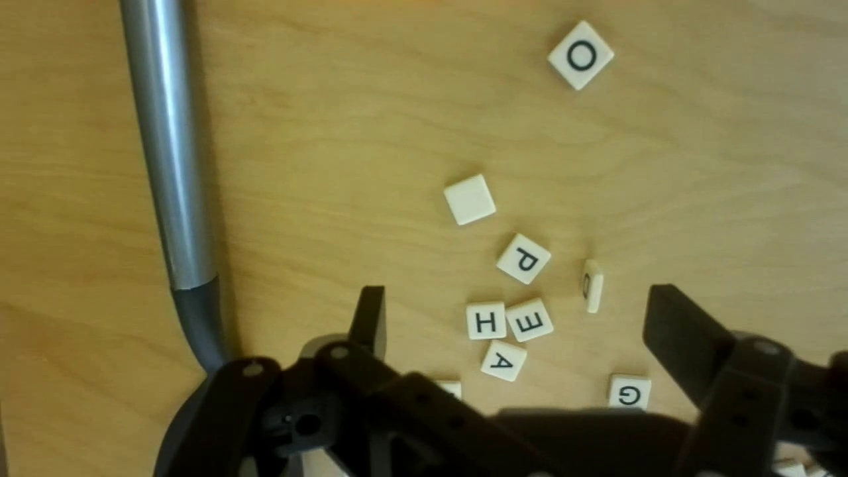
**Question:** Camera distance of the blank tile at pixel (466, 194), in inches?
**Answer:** about 8.5 in

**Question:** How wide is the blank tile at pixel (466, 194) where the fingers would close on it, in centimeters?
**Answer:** about 1.9 cm

